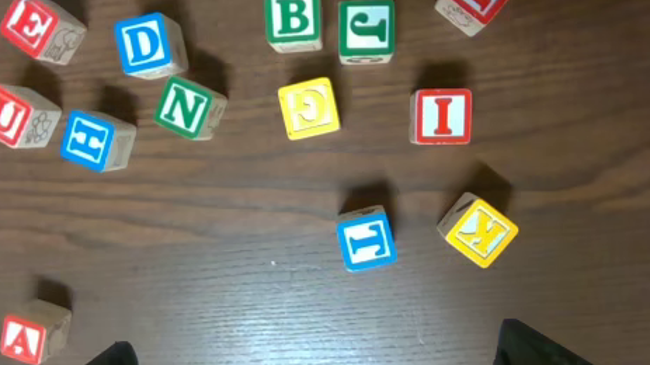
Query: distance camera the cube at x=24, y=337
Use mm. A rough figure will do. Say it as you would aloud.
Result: two hundred eighty-nine millimetres
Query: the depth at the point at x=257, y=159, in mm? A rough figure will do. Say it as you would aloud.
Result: two hundred ninety-seven millimetres
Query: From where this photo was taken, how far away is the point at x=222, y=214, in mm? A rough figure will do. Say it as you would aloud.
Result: three hundred two millimetres
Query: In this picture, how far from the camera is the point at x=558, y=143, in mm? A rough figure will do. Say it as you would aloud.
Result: two hundred eighty-five millimetres
